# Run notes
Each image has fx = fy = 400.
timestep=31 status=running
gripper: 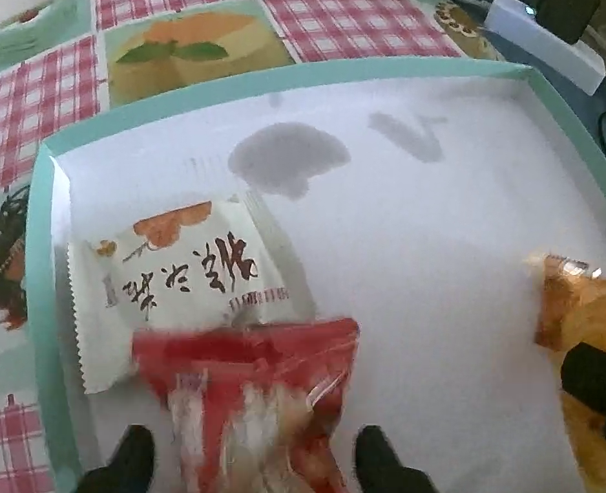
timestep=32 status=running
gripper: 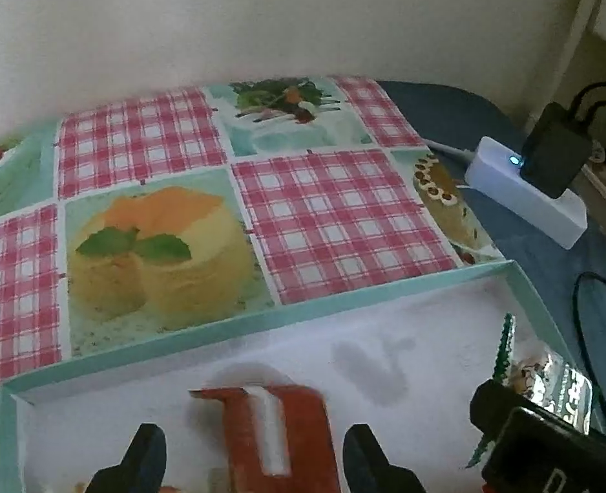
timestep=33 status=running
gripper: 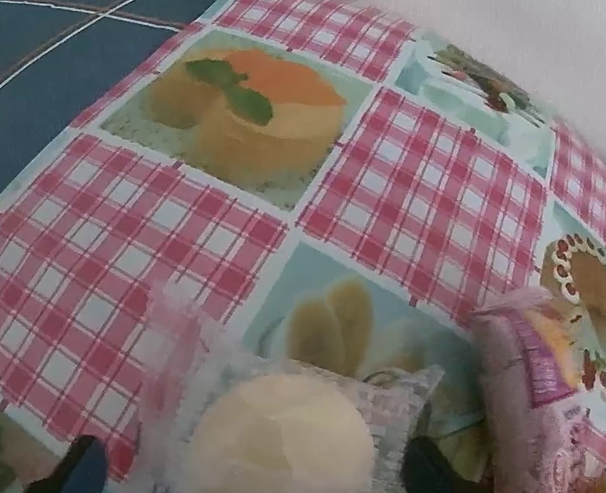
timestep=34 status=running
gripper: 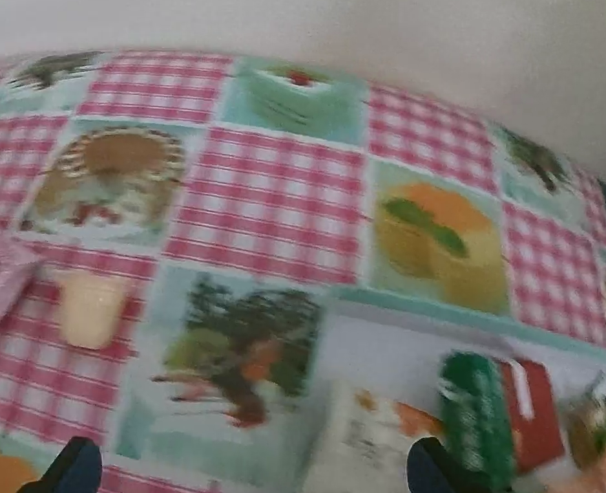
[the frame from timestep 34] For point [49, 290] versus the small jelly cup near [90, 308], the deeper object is point [49, 290].
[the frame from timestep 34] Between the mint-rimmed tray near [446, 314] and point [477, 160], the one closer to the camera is the mint-rimmed tray near [446, 314].
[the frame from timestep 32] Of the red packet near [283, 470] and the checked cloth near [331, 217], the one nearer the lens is the red packet.
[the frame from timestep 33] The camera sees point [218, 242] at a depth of 15.9 cm.
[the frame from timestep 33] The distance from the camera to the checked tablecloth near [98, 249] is 14.7 cm.
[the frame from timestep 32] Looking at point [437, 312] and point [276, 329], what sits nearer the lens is point [276, 329].
